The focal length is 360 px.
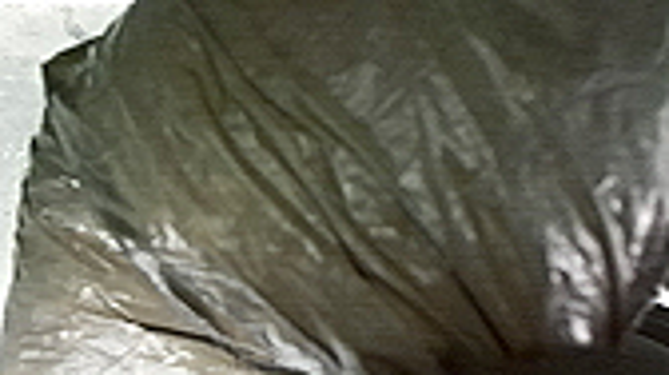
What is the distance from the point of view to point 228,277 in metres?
0.138

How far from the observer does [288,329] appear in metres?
0.138

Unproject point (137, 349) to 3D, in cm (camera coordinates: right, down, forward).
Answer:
(-8.8, 7.2, 16.1)

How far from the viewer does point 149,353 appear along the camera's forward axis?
16.1 centimetres

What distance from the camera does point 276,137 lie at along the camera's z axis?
0.433ft

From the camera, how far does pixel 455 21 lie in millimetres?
129

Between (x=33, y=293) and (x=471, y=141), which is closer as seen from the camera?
(x=471, y=141)

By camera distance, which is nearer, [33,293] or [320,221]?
[320,221]

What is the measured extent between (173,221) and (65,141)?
65 millimetres

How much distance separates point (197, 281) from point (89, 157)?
6.7 centimetres

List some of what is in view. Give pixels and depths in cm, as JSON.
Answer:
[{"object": "trash bag", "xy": [328, 169], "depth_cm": 12.8}]

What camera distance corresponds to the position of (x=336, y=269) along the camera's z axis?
0.421ft

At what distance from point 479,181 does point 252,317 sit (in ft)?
0.326

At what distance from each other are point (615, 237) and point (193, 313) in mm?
163

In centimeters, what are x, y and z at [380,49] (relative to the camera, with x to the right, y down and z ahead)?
(1.7, -5.0, 13.1)

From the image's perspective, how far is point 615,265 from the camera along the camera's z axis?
0.125 metres

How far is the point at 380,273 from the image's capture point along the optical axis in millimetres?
126

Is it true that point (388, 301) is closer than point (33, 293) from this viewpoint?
Yes
